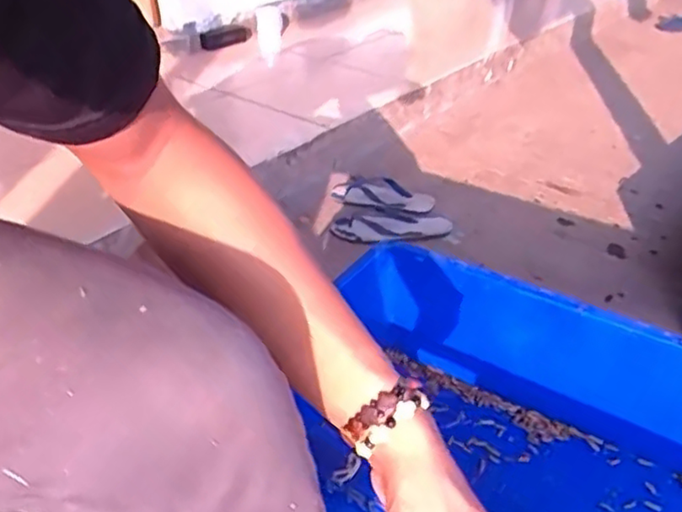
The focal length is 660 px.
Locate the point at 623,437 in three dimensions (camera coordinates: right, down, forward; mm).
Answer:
(346, 222, 805)

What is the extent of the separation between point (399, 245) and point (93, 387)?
64.5 centimetres

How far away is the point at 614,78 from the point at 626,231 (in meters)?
1.038

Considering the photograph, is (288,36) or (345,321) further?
(288,36)

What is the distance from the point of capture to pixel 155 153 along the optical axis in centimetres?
37.4

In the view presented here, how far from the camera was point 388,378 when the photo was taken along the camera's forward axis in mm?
366

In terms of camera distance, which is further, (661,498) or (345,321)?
(661,498)

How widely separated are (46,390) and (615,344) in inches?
25.91

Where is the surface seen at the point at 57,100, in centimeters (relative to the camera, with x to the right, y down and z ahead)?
(-13.0, -7.1, 30.8)

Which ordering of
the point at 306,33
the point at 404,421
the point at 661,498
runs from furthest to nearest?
1. the point at 306,33
2. the point at 661,498
3. the point at 404,421

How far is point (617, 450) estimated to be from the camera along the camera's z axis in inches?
32.07

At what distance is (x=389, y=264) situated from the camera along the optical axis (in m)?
0.881

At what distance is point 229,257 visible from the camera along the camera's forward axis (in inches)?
14.76

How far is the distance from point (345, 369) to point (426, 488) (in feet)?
0.252

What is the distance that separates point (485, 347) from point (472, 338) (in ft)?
0.065

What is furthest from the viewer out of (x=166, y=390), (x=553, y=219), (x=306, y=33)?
(x=306, y=33)

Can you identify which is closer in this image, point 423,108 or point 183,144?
point 183,144

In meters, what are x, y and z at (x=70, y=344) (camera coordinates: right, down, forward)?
(-0.104, 0.034, 0.254)

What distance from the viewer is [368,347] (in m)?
0.371

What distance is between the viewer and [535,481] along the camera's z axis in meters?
0.792

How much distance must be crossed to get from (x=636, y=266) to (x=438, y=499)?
1154 millimetres

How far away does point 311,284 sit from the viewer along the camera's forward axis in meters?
0.379

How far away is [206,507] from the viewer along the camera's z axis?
26.8 cm
